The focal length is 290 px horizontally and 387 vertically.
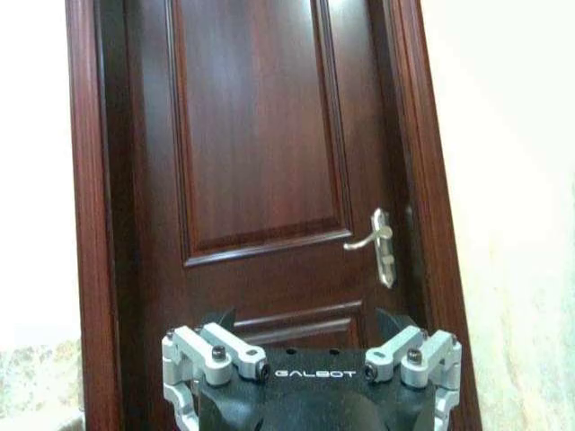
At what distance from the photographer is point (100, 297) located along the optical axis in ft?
2.153

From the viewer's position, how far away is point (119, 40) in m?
0.782

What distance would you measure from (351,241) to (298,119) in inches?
10.80

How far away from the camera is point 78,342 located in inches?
25.54

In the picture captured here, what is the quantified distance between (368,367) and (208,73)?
0.799m

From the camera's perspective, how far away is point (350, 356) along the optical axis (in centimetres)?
13.5

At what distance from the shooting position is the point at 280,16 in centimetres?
79.7

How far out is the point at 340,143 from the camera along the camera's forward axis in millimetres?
755

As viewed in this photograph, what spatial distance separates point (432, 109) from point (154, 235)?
0.709 meters

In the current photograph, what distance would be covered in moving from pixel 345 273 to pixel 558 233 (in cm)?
44.9

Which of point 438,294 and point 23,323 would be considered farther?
point 23,323

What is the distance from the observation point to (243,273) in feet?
2.440

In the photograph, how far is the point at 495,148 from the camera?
2.082 ft

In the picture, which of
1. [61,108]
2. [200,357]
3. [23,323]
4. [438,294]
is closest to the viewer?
[200,357]

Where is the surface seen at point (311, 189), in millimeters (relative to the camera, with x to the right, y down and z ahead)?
(50, -58, 752)

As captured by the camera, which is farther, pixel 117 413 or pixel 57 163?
pixel 57 163

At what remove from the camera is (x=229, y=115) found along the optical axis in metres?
0.784

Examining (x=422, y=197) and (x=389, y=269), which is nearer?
(x=422, y=197)

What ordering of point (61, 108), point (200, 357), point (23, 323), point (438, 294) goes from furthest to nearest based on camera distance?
point (61, 108), point (23, 323), point (438, 294), point (200, 357)

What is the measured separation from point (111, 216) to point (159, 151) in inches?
7.10

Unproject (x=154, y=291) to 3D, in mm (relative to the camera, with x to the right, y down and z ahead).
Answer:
(-356, 140, 750)

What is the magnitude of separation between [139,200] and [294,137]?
428mm

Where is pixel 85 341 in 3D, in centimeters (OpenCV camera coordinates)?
(-46.1, 20.6, 64.8)
